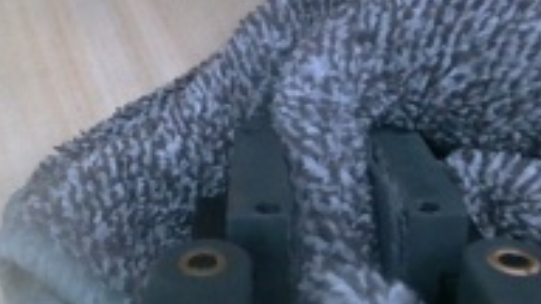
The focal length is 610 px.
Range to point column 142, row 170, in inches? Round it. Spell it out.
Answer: four inches
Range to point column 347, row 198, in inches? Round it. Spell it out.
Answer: three inches
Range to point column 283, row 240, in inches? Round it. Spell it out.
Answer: three inches
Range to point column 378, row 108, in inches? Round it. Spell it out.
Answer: four inches
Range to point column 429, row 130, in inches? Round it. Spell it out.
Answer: four inches
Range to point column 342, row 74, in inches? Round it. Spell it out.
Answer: three inches
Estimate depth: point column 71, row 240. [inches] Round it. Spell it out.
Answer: four inches
